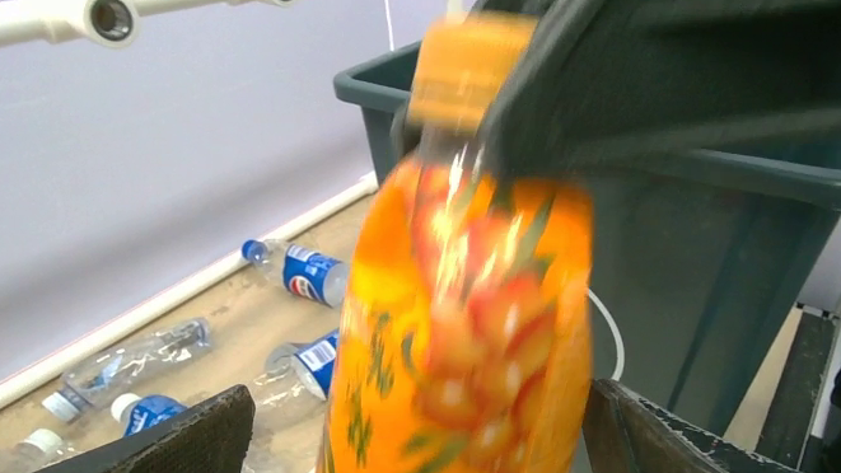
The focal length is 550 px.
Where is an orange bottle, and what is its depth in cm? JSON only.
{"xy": [459, 388], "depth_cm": 10.3}
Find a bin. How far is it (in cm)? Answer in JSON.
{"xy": [718, 219], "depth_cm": 26.2}
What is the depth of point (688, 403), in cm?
34.7
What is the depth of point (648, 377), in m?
0.349
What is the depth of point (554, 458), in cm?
11.7
